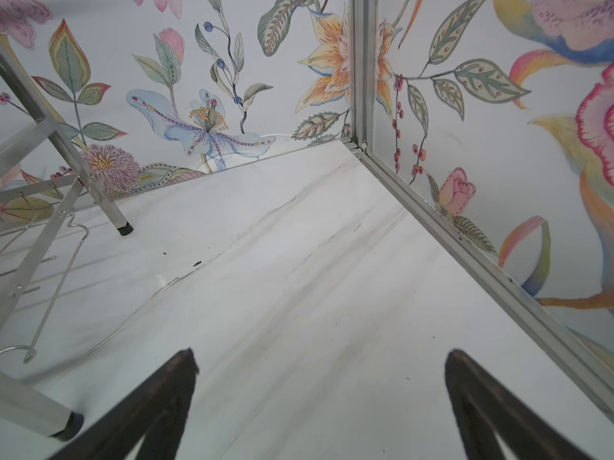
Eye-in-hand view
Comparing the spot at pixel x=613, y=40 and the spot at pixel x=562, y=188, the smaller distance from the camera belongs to the spot at pixel x=613, y=40.
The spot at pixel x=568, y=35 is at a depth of 178 mm.
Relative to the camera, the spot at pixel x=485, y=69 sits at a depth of 247 mm.
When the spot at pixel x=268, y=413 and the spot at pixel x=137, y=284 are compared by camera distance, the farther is the spot at pixel x=137, y=284.
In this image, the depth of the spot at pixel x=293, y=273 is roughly 280 mm.
